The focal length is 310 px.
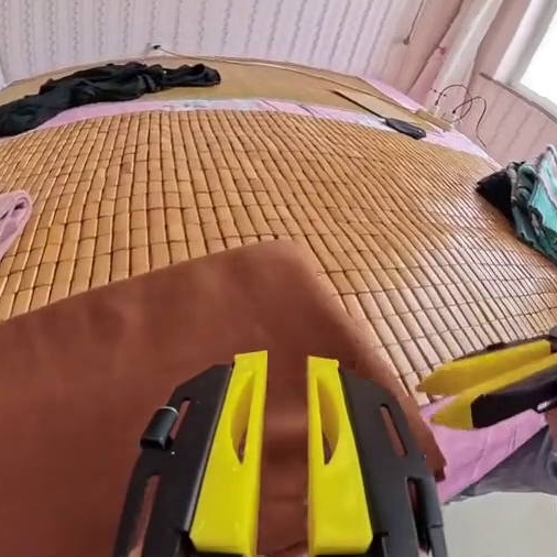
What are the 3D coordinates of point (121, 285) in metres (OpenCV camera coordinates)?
(-0.164, 0.001, 0.305)

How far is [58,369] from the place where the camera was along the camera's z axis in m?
0.24

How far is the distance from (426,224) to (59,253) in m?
0.67

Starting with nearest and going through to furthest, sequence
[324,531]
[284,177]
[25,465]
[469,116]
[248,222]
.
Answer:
1. [324,531]
2. [25,465]
3. [248,222]
4. [284,177]
5. [469,116]

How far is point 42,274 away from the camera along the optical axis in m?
0.35

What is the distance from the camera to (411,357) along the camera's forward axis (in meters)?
0.36

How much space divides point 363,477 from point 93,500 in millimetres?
228

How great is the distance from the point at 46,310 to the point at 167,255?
172 mm

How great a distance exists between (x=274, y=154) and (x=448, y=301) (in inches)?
18.78

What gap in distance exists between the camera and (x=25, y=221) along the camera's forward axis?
0.41 metres

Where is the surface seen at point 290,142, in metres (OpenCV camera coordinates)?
(0.026, -0.342, 0.756)

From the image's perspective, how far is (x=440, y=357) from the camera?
0.37m

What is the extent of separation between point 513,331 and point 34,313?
685 millimetres

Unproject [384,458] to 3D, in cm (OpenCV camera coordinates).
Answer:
(2.9, 4.7, 7.0)

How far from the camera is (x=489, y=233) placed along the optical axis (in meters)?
0.68

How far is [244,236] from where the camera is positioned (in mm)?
462

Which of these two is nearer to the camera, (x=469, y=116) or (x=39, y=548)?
(x=39, y=548)

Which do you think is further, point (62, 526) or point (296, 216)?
point (296, 216)

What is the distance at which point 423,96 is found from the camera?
6.501 ft

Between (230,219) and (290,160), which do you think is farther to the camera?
(290,160)

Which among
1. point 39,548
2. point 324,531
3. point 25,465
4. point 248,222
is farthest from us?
point 248,222

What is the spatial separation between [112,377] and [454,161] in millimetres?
1248

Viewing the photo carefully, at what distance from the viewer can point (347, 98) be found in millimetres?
1282
